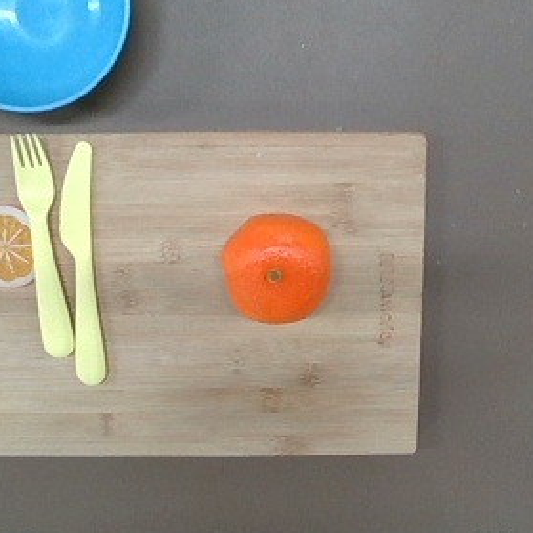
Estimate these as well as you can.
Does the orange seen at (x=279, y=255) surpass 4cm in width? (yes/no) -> Yes
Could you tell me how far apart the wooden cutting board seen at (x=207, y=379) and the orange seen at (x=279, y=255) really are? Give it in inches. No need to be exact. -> I get 5in.
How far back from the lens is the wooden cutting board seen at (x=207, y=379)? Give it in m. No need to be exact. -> Estimated at 0.54m.
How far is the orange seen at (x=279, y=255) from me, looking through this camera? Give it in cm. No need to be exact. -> 47cm, roughly.
